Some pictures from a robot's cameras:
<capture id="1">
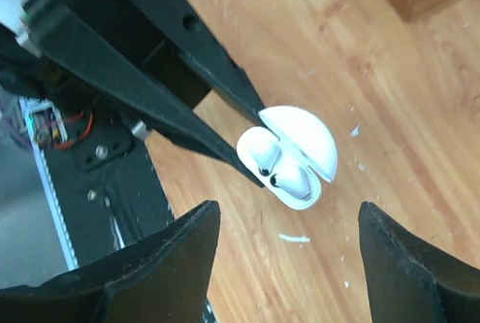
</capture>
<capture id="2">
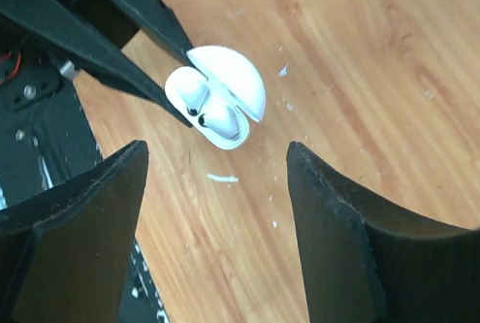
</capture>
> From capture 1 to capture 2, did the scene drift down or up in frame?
up
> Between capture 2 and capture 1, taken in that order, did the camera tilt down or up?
up
